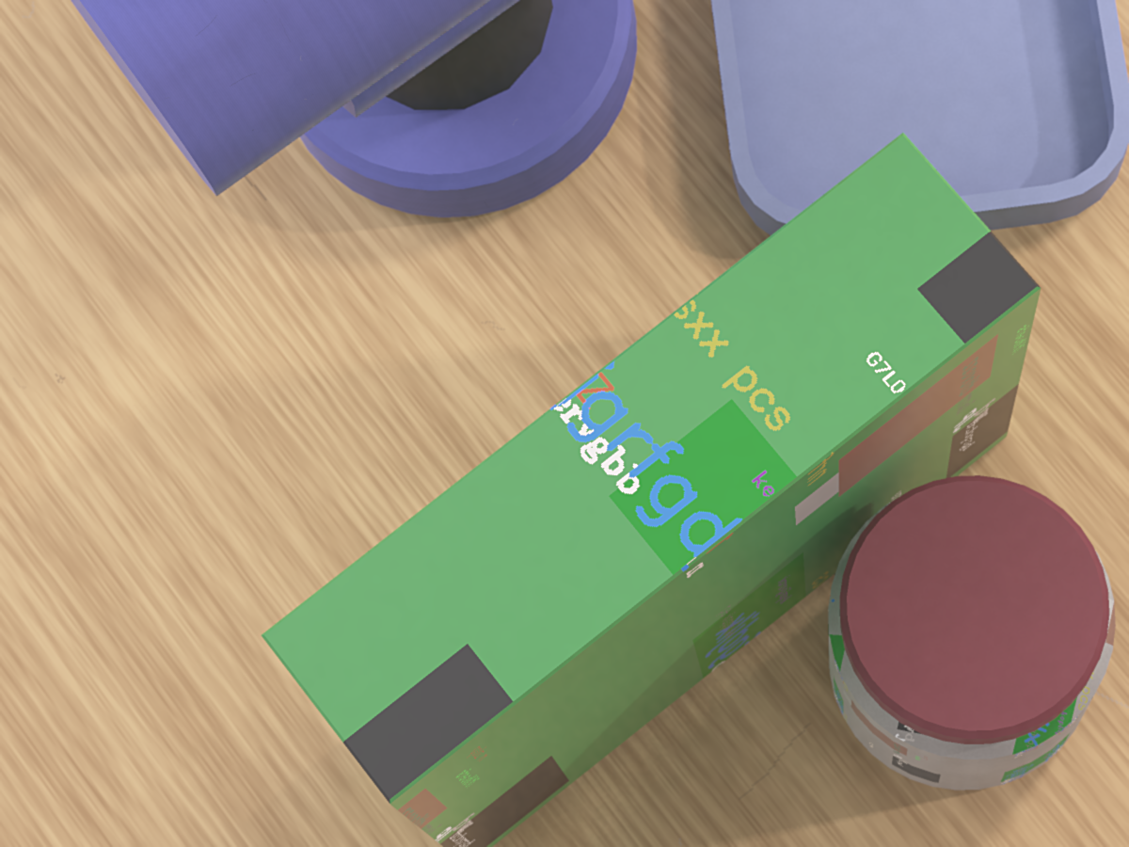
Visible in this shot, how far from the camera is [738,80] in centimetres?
92.6

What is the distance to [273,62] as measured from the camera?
74.7cm

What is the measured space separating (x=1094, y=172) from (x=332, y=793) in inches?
12.06

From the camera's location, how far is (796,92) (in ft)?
3.093

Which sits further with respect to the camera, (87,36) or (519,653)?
(87,36)

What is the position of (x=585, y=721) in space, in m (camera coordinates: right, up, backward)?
(0.006, -0.085, -0.827)

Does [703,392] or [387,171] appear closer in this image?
[703,392]

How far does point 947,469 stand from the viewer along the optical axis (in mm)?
887

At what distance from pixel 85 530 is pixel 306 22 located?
247 mm

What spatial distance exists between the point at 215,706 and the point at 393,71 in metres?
0.217

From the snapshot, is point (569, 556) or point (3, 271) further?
point (3, 271)

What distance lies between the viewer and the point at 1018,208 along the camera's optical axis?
91.0 centimetres

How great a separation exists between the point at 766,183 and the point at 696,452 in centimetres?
20.4

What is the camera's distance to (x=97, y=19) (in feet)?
2.401

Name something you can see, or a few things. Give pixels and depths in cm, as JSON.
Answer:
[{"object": "jar", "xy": [968, 631], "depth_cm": 80.2}]

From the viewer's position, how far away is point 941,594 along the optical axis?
806mm

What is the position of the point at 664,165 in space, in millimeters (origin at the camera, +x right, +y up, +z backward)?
(33, 84, -944)

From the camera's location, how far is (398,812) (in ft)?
2.953
